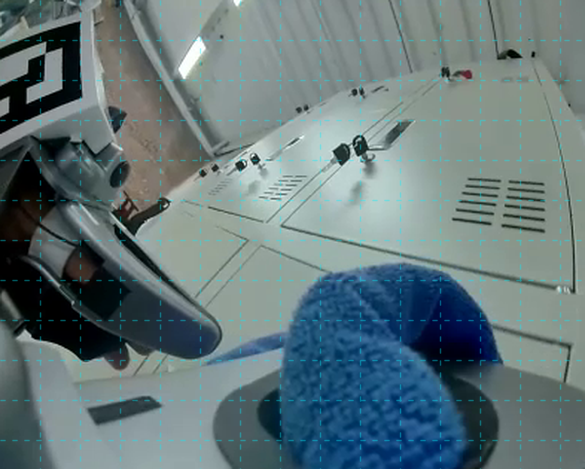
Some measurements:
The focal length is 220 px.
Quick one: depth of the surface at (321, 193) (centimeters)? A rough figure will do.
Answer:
27 centimeters
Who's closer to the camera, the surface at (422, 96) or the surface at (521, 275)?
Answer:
The surface at (521, 275)
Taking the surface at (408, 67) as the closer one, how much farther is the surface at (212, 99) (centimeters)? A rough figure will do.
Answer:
255 centimeters
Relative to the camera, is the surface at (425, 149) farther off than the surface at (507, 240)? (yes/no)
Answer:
Yes
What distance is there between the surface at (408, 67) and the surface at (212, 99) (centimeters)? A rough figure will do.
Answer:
383 centimeters
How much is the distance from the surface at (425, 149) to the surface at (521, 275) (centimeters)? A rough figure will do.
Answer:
20 centimeters
